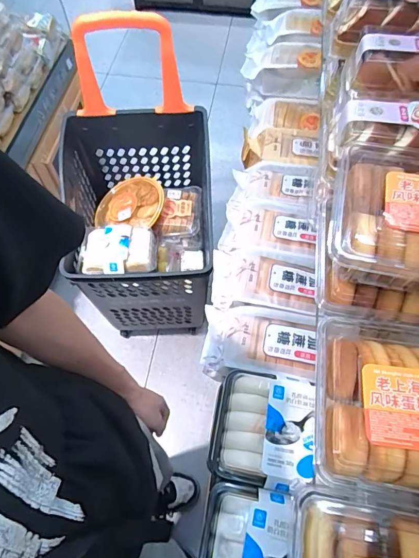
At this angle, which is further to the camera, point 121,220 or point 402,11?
point 121,220

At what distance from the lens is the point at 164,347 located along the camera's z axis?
1347 millimetres

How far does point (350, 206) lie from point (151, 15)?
705mm

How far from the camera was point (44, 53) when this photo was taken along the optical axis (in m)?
1.15

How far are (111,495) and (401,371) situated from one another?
296 mm

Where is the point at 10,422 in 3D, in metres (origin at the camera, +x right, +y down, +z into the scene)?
(-0.133, 0.096, 0.261)

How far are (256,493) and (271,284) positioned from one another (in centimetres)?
31.9

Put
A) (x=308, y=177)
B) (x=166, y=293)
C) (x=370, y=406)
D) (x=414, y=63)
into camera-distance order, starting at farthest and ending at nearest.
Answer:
1. (x=166, y=293)
2. (x=308, y=177)
3. (x=414, y=63)
4. (x=370, y=406)

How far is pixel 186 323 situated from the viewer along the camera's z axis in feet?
4.12

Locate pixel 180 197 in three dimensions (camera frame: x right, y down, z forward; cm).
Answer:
(-8.7, -24.7, 116.8)

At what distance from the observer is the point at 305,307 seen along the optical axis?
0.66m

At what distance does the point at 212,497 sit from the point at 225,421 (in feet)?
0.34

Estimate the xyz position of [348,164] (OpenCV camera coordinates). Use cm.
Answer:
(15.1, -12.5, 42.2)

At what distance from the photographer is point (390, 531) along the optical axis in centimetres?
30.4

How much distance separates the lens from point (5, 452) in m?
0.26

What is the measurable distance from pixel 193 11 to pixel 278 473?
2339mm

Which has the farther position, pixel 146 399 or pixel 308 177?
pixel 308 177

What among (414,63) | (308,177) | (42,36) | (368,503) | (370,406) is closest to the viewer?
(368,503)

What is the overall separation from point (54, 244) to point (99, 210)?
0.82 m

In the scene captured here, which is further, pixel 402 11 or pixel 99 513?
pixel 402 11

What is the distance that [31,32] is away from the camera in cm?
112.1

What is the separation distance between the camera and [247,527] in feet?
1.65

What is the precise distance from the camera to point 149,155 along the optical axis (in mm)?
1101
